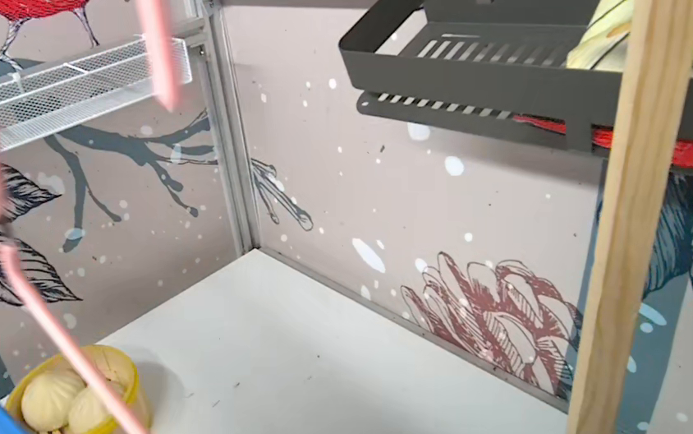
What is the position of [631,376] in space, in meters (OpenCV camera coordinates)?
(0.276, 0.154, 0.625)

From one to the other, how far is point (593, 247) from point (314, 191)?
1.258 feet

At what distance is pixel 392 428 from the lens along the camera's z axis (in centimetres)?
62.0

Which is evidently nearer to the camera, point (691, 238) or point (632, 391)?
point (691, 238)

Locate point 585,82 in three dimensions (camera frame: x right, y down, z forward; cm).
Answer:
(13.1, -7.0, 36.3)

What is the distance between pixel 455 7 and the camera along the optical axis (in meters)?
0.54

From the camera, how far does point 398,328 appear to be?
0.76 metres

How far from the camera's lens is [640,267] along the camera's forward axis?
0.35 metres

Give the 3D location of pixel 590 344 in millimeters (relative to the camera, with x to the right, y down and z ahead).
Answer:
(143, 75, 375)

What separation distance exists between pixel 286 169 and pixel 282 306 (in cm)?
20.6

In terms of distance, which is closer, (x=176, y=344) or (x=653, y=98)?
(x=653, y=98)

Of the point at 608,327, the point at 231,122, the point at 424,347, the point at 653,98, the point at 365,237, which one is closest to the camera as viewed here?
the point at 653,98

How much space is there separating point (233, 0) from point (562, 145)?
562 millimetres

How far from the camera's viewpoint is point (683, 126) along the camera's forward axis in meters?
0.34

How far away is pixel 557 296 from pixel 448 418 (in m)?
0.17

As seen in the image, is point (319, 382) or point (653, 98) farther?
point (319, 382)

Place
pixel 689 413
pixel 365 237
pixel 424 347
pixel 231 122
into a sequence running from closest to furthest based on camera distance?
1. pixel 689 413
2. pixel 424 347
3. pixel 365 237
4. pixel 231 122

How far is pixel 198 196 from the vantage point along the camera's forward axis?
0.93 meters

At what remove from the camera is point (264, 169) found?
923mm

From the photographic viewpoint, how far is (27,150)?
0.70 meters

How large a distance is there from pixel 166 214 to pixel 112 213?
0.317 feet

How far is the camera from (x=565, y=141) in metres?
0.40

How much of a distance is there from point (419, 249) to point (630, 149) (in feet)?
1.49
